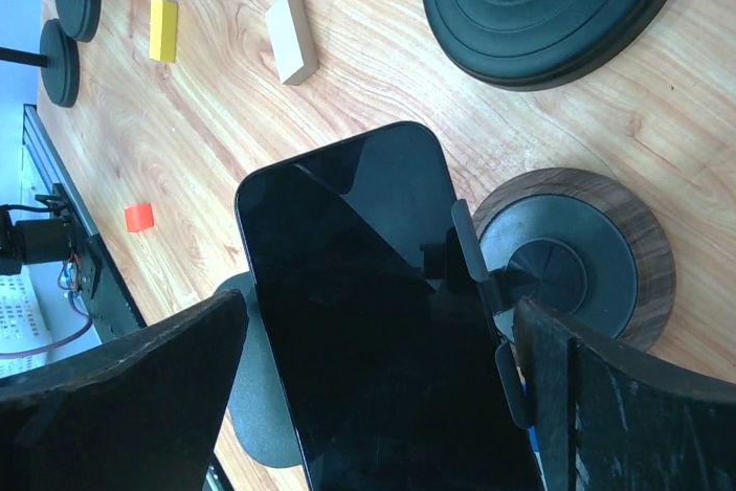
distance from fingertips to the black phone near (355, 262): 0.02 m
